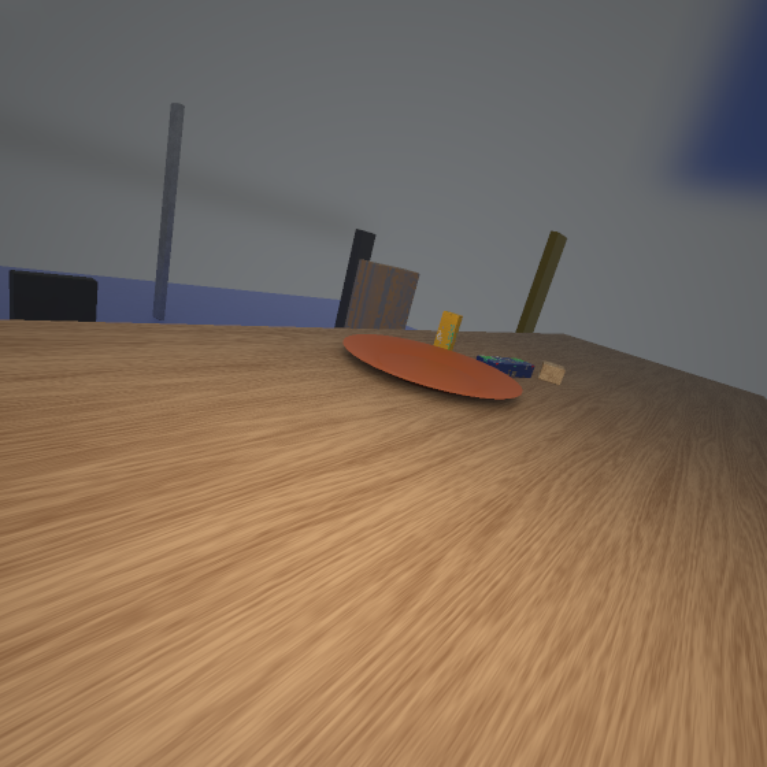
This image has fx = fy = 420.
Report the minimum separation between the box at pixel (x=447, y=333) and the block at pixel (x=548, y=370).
15.2 cm
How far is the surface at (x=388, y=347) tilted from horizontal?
15 degrees
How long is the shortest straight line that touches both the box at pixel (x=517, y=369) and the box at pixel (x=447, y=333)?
5.8 cm
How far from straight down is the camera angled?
73 degrees
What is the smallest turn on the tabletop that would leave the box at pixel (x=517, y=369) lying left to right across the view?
36 degrees
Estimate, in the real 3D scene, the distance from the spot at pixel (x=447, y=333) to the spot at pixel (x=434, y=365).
11.5 cm
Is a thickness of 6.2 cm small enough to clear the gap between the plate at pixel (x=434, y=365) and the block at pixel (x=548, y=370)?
yes
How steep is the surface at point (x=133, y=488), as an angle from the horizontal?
0 degrees
